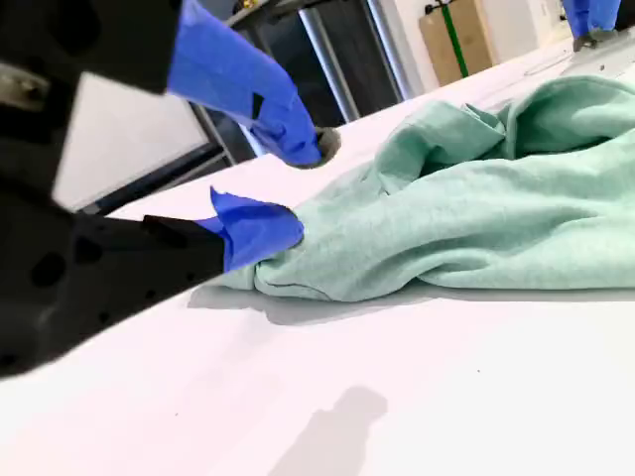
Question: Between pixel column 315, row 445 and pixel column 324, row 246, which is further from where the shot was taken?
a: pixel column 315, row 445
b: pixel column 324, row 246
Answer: b

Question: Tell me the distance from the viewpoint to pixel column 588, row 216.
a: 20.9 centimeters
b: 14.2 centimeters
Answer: b

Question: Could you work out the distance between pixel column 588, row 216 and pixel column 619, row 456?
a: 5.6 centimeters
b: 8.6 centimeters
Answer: b

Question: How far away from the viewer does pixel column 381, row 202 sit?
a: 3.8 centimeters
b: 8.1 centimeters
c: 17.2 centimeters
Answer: c

